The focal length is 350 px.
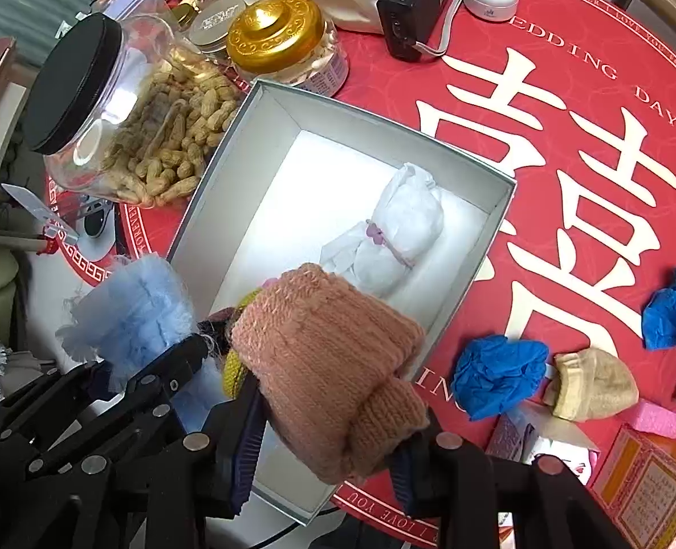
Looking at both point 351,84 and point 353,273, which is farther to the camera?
point 351,84

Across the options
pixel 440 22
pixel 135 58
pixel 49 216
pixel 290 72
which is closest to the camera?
pixel 135 58

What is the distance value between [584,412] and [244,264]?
34.0cm

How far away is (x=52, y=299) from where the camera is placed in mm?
1074

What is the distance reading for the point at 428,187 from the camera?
25.7cm

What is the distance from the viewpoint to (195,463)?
6.6 centimetres

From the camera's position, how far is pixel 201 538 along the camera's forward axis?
48 millimetres

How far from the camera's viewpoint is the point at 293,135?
32.8cm

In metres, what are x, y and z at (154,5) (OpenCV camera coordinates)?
(-0.202, -0.309, 0.269)

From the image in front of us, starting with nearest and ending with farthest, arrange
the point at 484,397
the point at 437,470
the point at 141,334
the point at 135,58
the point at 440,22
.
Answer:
the point at 437,470, the point at 141,334, the point at 135,58, the point at 484,397, the point at 440,22

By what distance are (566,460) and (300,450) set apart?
20.0 cm

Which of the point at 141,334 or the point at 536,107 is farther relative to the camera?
the point at 536,107

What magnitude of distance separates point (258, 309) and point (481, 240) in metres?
0.199

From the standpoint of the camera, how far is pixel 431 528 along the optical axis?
0.283 m

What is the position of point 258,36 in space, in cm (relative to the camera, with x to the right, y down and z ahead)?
(-6.4, -20.0, 24.0)

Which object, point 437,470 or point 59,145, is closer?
point 437,470

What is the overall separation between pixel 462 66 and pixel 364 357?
1.083ft

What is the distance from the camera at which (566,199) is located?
0.874 feet

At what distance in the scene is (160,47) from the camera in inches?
7.32

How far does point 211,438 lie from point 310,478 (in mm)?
243

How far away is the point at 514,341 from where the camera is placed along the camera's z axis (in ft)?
0.824

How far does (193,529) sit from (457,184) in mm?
274

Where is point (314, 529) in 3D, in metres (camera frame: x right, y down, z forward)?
(-0.054, 0.684, 0.761)
